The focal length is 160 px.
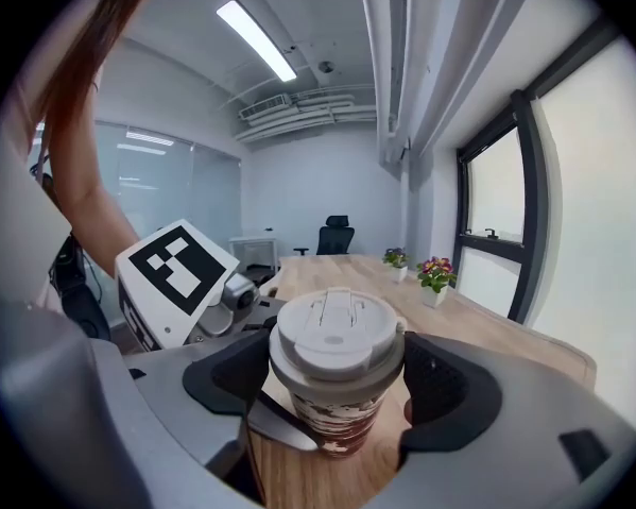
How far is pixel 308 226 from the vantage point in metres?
2.919

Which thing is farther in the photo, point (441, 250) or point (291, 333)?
point (441, 250)

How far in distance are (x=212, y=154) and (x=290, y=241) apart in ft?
7.284

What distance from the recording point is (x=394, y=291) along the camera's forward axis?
547 mm

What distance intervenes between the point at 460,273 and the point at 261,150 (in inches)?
158.10

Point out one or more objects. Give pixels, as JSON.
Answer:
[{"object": "travel cup", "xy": [330, 426]}]

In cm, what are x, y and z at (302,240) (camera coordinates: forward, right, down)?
(300.1, -30.0, -25.9)

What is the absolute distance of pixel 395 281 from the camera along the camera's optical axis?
25.22 inches

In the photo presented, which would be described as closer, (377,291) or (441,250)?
(377,291)

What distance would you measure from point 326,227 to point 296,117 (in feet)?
6.497

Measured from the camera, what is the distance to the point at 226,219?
9.774 ft

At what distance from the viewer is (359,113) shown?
6.497ft

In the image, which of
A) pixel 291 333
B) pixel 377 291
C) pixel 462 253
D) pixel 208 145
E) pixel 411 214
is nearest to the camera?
pixel 291 333

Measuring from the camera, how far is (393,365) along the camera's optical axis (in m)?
0.064

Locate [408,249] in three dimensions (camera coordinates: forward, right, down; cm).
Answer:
(205.7, 127.0, -7.8)

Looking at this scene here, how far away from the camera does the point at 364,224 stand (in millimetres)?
2579

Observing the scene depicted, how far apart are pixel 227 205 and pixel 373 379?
3.593 metres

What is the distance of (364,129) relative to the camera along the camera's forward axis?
7.529 ft
